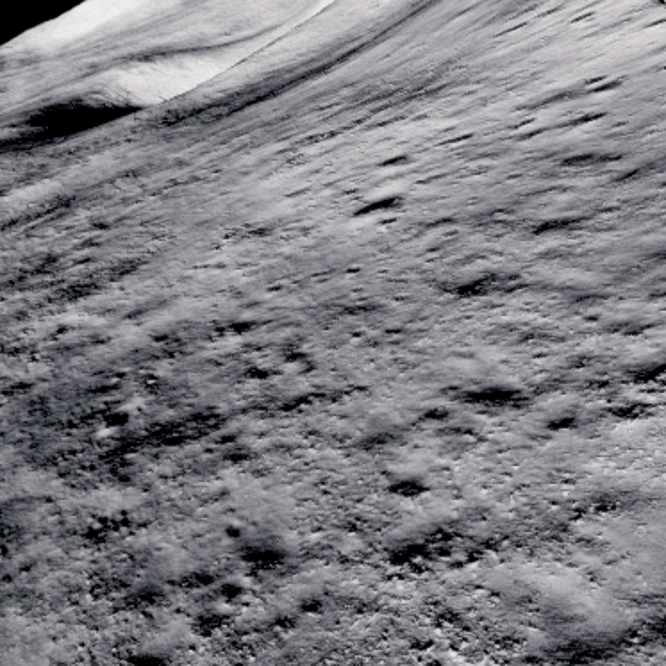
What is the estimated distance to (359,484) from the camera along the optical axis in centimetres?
847

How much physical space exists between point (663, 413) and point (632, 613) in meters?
2.72

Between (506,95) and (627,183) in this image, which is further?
(506,95)

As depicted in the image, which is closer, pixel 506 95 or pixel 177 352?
pixel 177 352

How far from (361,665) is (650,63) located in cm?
1627

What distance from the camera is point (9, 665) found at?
8.27 metres

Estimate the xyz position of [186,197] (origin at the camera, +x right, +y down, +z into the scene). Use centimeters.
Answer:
(-696, -642, 2717)

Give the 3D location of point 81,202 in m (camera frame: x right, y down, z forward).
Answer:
(-16.65, -8.59, 37.76)

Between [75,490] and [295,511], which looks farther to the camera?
[75,490]

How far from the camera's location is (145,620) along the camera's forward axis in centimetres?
799

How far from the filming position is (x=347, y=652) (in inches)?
257

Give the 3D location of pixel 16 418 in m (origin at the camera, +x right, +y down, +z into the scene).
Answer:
(-8.32, 2.26, 14.90)

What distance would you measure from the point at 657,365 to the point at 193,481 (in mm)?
7611

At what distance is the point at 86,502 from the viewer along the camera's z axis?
35.3 ft

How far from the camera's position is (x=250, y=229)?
19.7 meters

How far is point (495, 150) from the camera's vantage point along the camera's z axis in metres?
15.8

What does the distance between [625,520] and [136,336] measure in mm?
13392

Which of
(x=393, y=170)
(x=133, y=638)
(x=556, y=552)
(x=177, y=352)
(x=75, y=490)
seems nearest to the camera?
(x=556, y=552)

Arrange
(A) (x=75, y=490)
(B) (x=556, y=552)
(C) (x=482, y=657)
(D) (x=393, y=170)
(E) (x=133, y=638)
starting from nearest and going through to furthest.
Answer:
(C) (x=482, y=657) → (B) (x=556, y=552) → (E) (x=133, y=638) → (A) (x=75, y=490) → (D) (x=393, y=170)

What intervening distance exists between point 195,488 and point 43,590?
9.44 feet

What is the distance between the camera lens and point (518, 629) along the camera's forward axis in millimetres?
5985

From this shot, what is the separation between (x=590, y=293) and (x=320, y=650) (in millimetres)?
6969

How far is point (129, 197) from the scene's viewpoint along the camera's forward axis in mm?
32756
